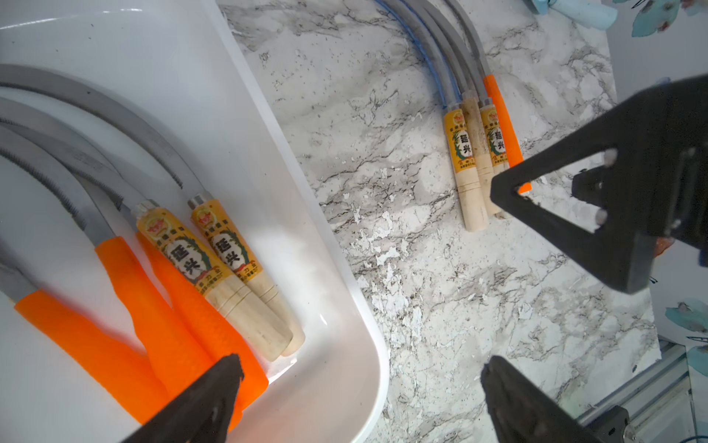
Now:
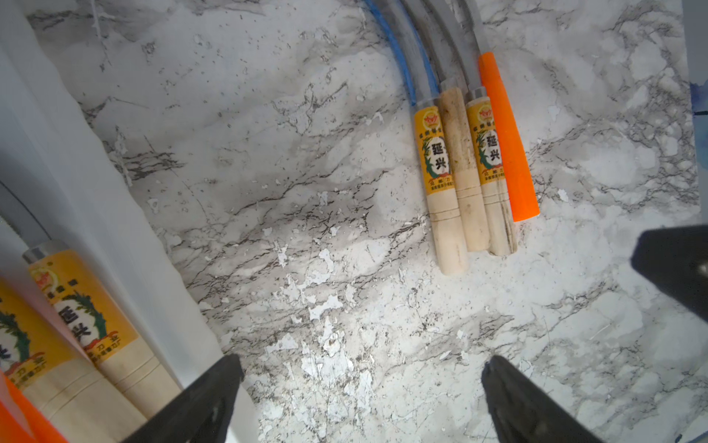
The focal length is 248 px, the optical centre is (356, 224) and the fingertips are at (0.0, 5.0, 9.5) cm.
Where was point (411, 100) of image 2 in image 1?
[442, 104]
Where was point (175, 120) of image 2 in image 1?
[282, 110]
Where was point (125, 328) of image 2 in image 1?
[257, 260]
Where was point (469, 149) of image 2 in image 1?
[485, 140]
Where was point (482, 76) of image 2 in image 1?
[488, 90]
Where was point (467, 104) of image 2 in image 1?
[480, 109]
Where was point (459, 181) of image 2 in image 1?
[479, 162]
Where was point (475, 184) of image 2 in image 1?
[489, 165]
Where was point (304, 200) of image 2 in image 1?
[371, 174]
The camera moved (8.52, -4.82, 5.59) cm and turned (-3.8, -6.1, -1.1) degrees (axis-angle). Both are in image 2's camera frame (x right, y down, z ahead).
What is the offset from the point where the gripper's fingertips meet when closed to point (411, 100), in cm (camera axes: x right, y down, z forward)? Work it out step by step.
Match in image 1: (442, 104)
Lens distortion: small
Corrected for the turn = (442, 104) rotated by (3.8, 6.1, 1.1) degrees = (479, 79)
Disparity in x = 479 − 411 = 68 px
Pixels from centre = 479 − 356 = 123 px
Depth = (focal length × move right − pixels from centre × move ahead) ÷ disparity = (248 × 8.52 − 123 × 5.59) ÷ 68 = (2112.96 − 687.57) ÷ 68 = 1425.39 ÷ 68 = 21.0 cm
Right of the camera ≈ 4.6 cm
Down from the camera ≈ -9.8 cm
Offset = (right, down, depth) − fingertips = (4.6, -9.8, 21.0) − (0.0, 5.0, 9.5) = (4.6, -14.8, 11.5) cm
Between the fingers? no
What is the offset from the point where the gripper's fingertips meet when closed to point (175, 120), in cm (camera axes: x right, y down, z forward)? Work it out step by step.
Match in image 1: (282, 110)
Lens distortion: small
Corrected for the turn = (282, 110) rotated by (3.8, 6.1, 1.1) degrees = (310, 91)
Disparity in x = 310 − 175 = 135 px
Pixels from centre = 310 − 356 = -46 px
Depth = (focal length × move right − pixels from centre × move ahead) ÷ disparity = (248 × 8.52 − (-46) × 5.59) ÷ 135 = (2112.96 − (-257.14)) ÷ 135 = 2370.1 ÷ 135 = 17.6 cm
Right of the camera ≈ -12.9 cm
Down from the camera ≈ -6.9 cm
Offset = (right, down, depth) − fingertips = (-12.9, -6.9, 17.6) − (0.0, 5.0, 9.5) = (-12.9, -11.9, 8.1) cm
Between the fingers? no
